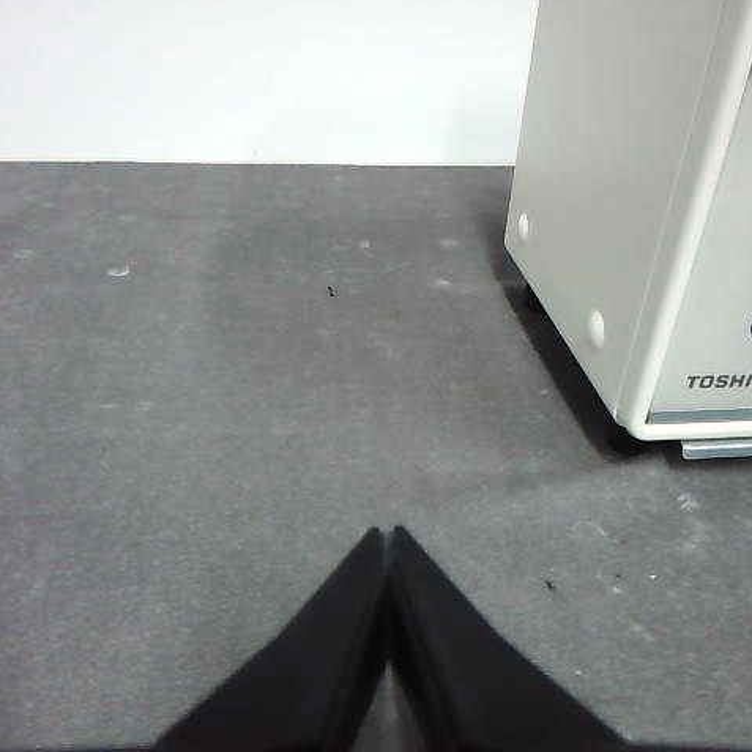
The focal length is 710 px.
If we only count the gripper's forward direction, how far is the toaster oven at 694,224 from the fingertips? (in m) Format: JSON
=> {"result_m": 0.150}
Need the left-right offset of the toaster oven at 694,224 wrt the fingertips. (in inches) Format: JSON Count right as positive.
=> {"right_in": 4.2}
